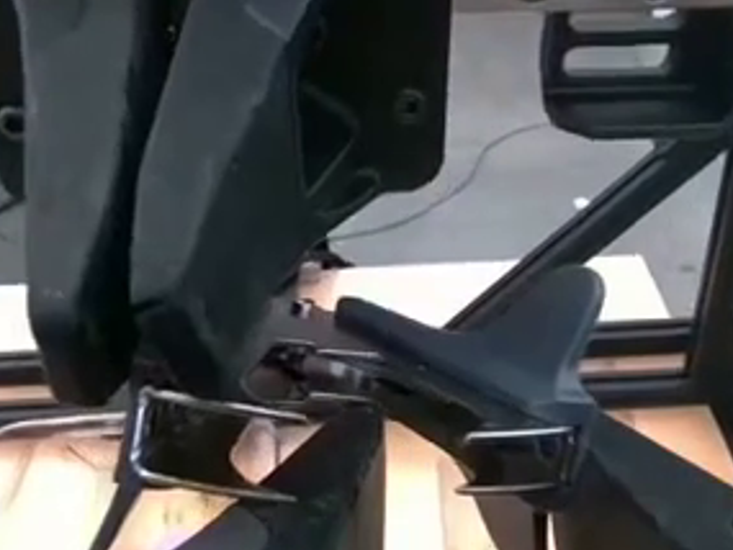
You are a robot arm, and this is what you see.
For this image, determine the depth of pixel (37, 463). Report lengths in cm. 58.0
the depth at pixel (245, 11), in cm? 8.5
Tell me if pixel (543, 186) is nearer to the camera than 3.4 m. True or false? True
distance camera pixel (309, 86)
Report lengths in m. 0.120
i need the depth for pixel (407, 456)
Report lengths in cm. 56.1
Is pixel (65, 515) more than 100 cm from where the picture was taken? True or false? False
